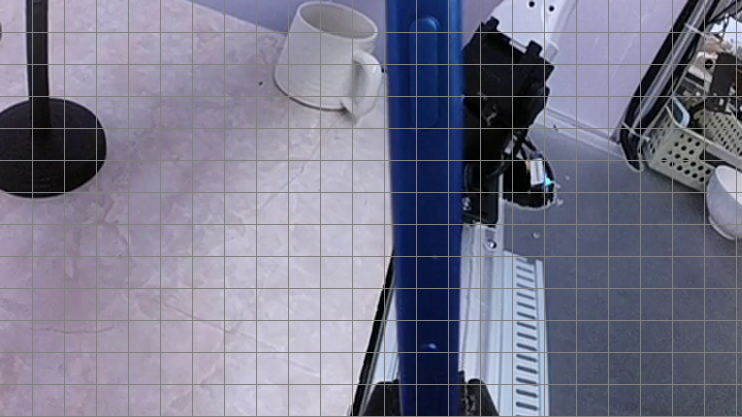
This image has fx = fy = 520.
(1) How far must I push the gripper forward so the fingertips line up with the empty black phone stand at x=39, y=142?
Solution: About 243mm
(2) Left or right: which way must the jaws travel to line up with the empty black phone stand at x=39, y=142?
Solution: Left
